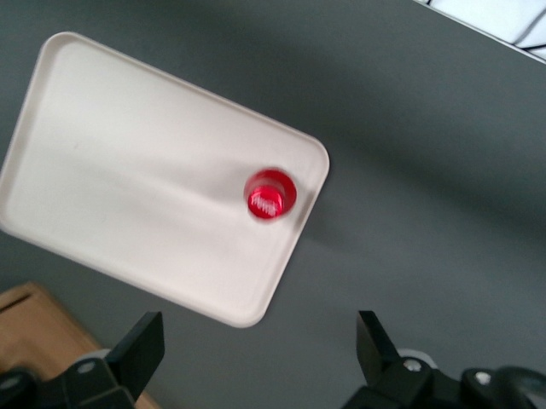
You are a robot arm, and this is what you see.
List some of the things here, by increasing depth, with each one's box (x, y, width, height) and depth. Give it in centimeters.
brown wooden box: [0, 283, 160, 126], 38.7 cm
white rectangular tray: [0, 32, 328, 295], 42.2 cm

